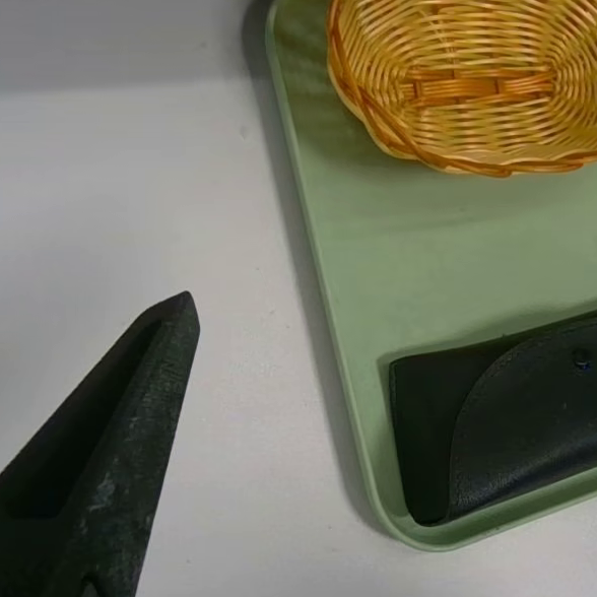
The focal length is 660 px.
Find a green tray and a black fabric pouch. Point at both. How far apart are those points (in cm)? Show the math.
Green tray: at (463, 257), depth ~ 31.8 cm
Black fabric pouch: at (522, 407), depth ~ 27.9 cm
Gap across the image ~ 7.1 cm
Depth gap = 31.8 - 27.9 = 3.9 cm
Distance = sqrt(gap across the image**2 + depth gap**2) = sqrt(7.1**2 + 3.9**2) = 8.1 cm
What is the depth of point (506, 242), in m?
0.327
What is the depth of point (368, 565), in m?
0.286
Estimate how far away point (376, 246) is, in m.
0.303
